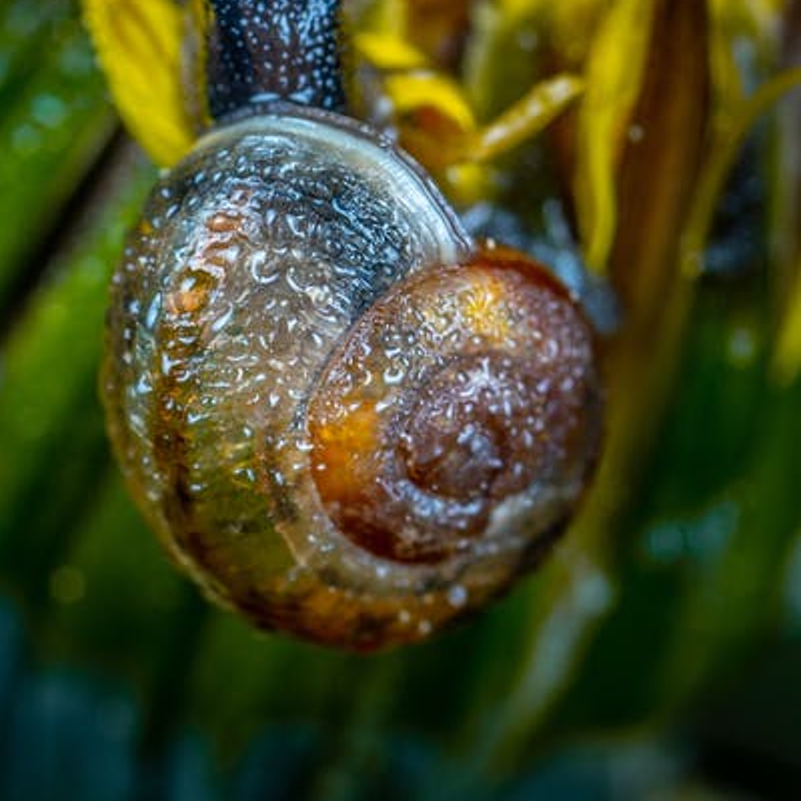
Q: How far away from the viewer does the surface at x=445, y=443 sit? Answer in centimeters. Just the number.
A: 7.8
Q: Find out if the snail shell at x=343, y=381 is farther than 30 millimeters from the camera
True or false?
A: true
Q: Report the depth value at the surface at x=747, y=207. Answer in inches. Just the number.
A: 3.8
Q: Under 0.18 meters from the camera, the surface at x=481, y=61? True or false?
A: true
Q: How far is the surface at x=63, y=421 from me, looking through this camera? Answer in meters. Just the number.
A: 0.097
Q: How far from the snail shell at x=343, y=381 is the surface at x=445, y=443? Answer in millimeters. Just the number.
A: 3
